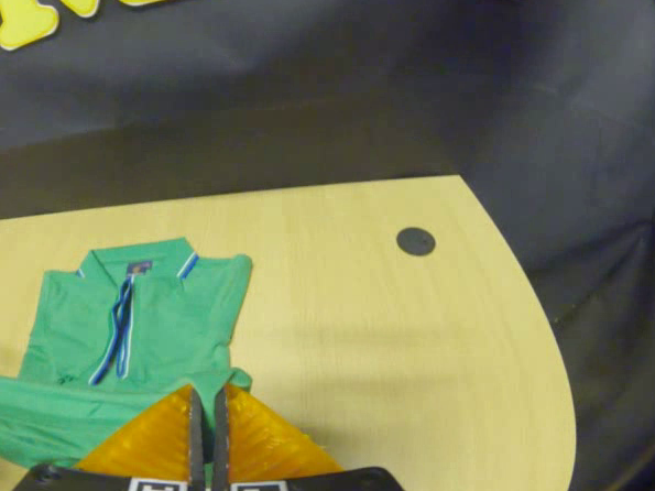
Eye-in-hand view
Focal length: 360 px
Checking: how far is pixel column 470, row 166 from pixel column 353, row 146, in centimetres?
21.2

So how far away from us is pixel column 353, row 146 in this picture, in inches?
19.2

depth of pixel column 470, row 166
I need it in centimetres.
54.3

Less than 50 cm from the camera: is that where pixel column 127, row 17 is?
yes

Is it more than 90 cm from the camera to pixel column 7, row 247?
no

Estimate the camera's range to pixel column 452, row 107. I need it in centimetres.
44.2

